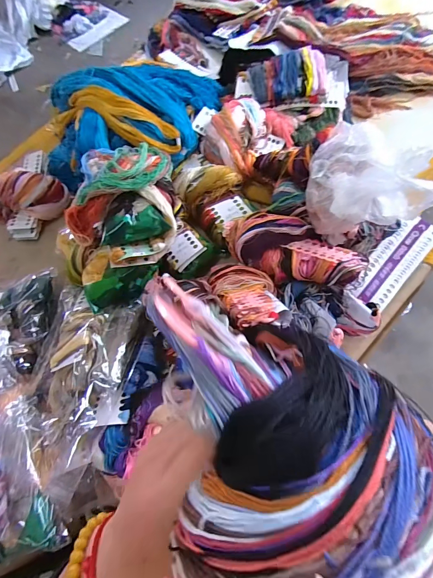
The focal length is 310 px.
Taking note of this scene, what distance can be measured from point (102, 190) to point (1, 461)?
516 millimetres

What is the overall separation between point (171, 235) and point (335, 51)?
717 millimetres

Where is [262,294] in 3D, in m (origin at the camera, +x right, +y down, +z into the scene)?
(0.085, 0.010, 0.575)

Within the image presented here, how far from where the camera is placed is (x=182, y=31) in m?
1.203

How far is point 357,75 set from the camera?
0.905 metres

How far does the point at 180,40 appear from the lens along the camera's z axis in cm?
117.9

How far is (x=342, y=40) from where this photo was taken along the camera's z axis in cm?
92.5

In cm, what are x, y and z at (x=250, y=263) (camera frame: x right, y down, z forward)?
(6.9, -5.2, 63.1)

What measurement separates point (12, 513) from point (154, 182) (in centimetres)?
66.1

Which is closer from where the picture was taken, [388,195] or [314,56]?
[388,195]

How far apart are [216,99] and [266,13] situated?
0.474m

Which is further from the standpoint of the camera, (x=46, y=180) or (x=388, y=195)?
(x=46, y=180)

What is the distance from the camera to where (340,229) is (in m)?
0.614

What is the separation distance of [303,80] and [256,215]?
467mm

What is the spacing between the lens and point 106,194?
631 mm

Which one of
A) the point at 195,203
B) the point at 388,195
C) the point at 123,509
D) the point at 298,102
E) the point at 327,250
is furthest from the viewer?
the point at 298,102

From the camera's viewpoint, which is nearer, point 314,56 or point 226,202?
point 226,202

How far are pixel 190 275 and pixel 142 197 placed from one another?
0.207m

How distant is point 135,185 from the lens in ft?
2.064

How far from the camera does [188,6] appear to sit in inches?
47.56

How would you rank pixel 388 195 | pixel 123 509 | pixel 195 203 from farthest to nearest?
pixel 195 203 → pixel 388 195 → pixel 123 509

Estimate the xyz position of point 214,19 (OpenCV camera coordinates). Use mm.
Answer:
(-9, -1004, 1164)

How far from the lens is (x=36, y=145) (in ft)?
3.405
